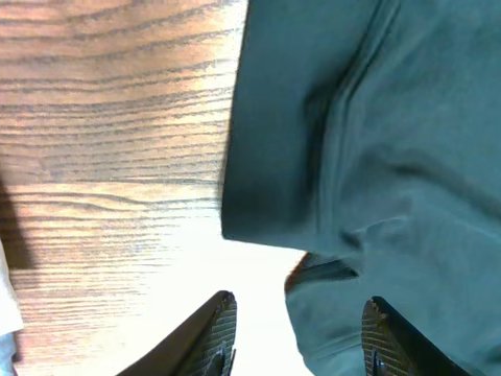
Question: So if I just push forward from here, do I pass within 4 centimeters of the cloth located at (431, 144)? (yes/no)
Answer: no

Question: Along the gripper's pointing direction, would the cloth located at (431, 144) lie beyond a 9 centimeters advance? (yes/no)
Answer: yes

